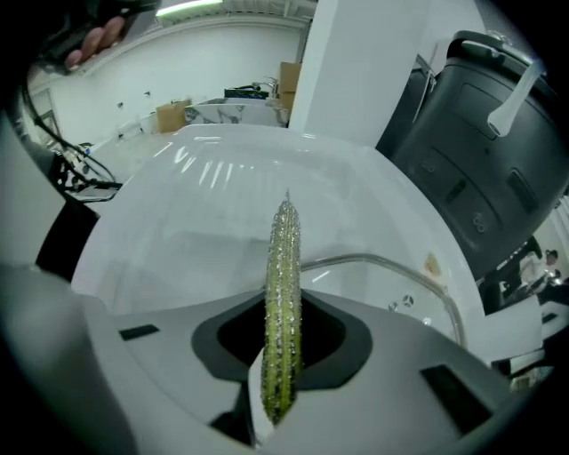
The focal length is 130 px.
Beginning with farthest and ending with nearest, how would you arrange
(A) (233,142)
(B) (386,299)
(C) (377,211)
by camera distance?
(A) (233,142)
(C) (377,211)
(B) (386,299)

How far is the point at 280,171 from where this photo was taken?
25.6cm

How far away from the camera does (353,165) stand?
0.26 metres

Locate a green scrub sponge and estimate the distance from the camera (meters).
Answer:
(283,294), 0.076 meters

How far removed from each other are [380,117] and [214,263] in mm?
522

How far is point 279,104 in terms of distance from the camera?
0.50 metres

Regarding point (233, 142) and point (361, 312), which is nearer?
point (361, 312)

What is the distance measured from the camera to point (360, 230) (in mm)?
215

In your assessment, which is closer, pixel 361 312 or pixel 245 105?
pixel 361 312

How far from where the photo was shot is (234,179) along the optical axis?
0.22m

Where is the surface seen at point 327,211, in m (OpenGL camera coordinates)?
(0.077, 0.022, -0.230)

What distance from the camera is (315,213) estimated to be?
0.737 ft

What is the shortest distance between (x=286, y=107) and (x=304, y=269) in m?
0.67

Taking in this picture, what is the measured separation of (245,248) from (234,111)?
61.0 cm

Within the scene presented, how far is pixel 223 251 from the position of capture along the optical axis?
0.18m

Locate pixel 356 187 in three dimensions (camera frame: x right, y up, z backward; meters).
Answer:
(0.144, 0.073, -0.246)

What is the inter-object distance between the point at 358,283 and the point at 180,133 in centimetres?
41.6

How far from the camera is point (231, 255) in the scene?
0.18m
